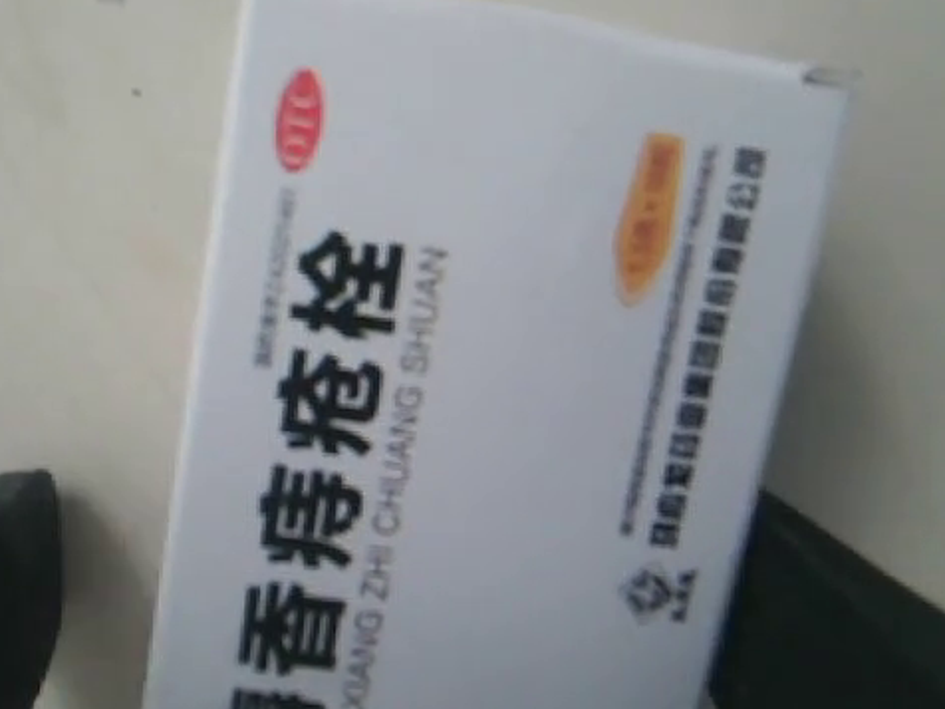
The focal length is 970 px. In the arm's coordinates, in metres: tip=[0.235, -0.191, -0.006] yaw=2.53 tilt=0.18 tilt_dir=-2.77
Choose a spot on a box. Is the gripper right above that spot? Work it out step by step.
Box: at (515, 237)
Where the gripper would land: (395, 548)
Error right in the image ≈ 0.008 m
Error up in the image ≈ 0.042 m
Image right, in the arm's axes = (cos(yaw), sin(yaw)) = (cos(2.53), sin(2.53)) = (-0.819, 0.574)
Image up, in the arm's axes = (-sin(yaw), cos(yaw)) = (-0.574, -0.819)
Move = error right · image right + error up · image up = 0.008 · (-0.819, 0.574) + 0.042 · (-0.574, -0.819) = (-0.031, -0.030) m
Goal = tip + move = (0.235, -0.191) + (-0.031, -0.030) = (0.204, -0.221) m
Distance to move = √((-0.031)² + (-0.030)²) = 0.043 m
Lined up (within 0.02 m)? 0.043 ≥ 0.02, so no
